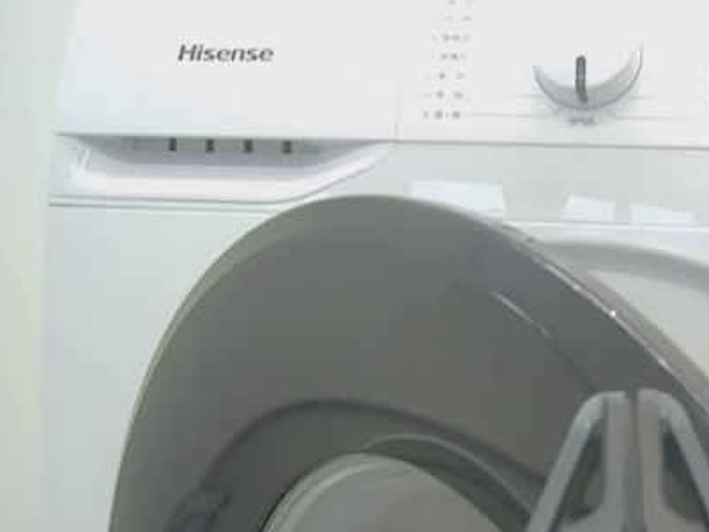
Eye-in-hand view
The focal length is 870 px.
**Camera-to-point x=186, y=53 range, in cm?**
51

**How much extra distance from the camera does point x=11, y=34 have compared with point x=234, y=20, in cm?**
87

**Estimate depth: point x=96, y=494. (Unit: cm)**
52

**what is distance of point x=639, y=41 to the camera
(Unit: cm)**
40

